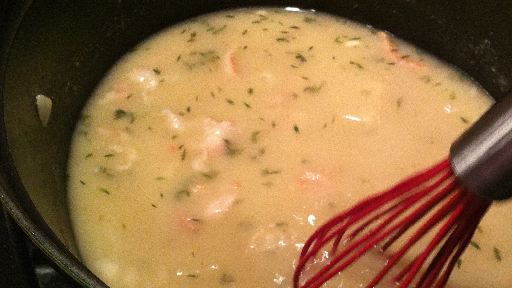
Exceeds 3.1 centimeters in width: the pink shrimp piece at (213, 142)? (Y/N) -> N.
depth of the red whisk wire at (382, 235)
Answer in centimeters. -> 32.3 centimeters.
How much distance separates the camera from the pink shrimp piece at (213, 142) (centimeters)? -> 40.6 centimeters.
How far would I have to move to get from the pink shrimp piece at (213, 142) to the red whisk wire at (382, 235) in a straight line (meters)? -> 0.124 meters.
